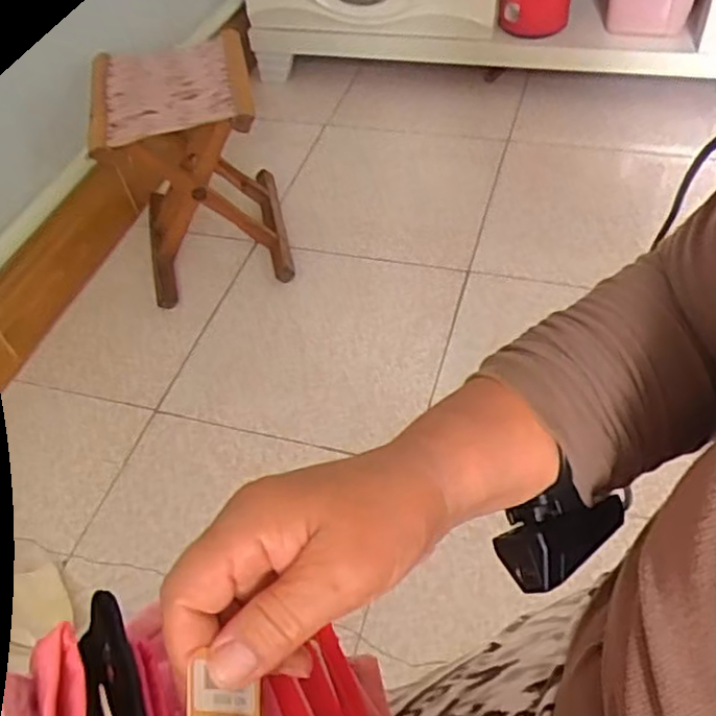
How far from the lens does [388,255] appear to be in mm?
1249

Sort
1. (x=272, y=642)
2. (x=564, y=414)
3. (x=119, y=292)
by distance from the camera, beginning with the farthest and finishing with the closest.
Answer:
1. (x=119, y=292)
2. (x=564, y=414)
3. (x=272, y=642)

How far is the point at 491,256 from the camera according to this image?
3.968 feet

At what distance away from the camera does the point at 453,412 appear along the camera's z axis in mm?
305

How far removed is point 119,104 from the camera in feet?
3.51

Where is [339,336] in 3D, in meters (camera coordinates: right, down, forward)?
(-0.030, -0.035, 1.127)

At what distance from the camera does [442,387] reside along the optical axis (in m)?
1.05

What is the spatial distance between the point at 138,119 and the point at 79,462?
0.51 meters

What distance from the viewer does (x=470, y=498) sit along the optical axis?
11.35 inches

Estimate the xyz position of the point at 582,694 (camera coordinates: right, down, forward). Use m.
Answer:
(0.110, 0.164, 0.339)

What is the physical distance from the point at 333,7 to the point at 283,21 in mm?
138

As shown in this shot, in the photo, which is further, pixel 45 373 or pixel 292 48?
pixel 292 48

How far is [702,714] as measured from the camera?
24.2 centimetres

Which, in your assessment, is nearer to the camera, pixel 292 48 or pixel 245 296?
pixel 245 296

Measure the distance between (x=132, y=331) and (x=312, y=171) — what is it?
1.676 ft

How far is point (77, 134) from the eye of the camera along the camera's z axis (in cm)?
123.8

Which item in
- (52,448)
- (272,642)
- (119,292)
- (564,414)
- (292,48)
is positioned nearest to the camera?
(272,642)

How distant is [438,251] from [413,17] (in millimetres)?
581

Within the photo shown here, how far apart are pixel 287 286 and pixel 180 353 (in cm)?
22.0

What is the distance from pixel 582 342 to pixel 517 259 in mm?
911

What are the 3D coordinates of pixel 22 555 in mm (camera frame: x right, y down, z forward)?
(-443, 261, 917)

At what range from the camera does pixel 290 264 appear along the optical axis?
122.1 centimetres

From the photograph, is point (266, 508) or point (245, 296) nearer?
point (266, 508)
